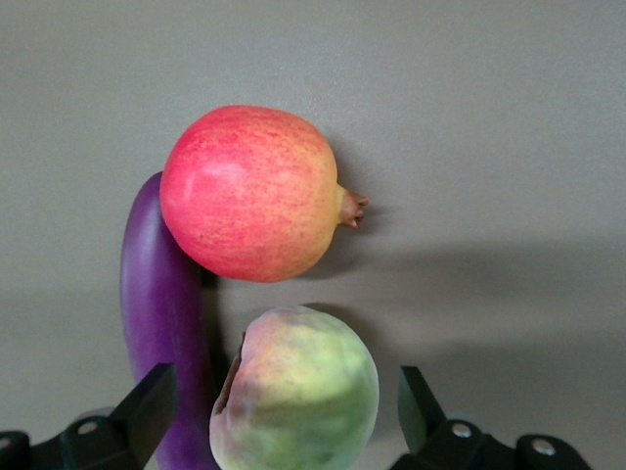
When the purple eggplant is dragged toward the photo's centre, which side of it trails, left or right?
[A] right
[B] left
B
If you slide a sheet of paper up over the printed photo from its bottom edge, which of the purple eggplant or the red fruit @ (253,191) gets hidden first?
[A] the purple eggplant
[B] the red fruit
A
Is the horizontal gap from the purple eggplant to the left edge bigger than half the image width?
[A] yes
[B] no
B
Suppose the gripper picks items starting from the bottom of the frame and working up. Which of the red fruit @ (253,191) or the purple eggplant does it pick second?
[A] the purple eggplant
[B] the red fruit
B
